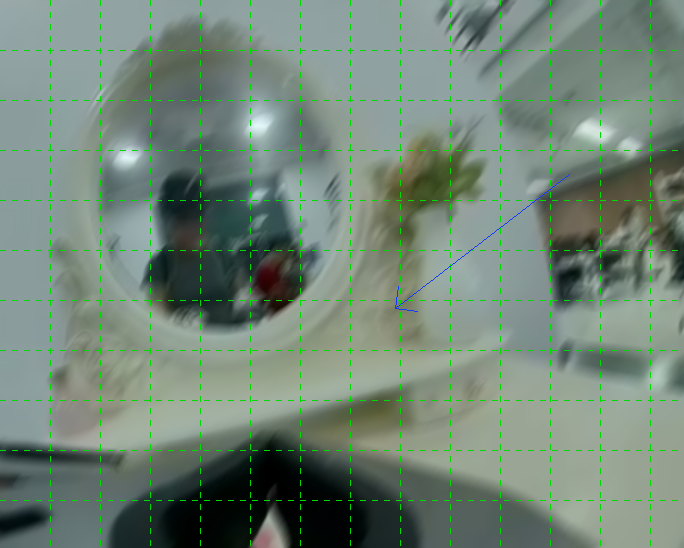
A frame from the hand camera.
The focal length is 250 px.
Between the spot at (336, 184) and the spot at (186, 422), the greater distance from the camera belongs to the spot at (336, 184).
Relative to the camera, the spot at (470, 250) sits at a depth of 564 millimeters.
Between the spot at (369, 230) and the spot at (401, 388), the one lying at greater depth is the spot at (369, 230).
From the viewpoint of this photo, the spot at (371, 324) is 423 millimeters away.
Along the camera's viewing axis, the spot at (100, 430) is 210 millimeters out.
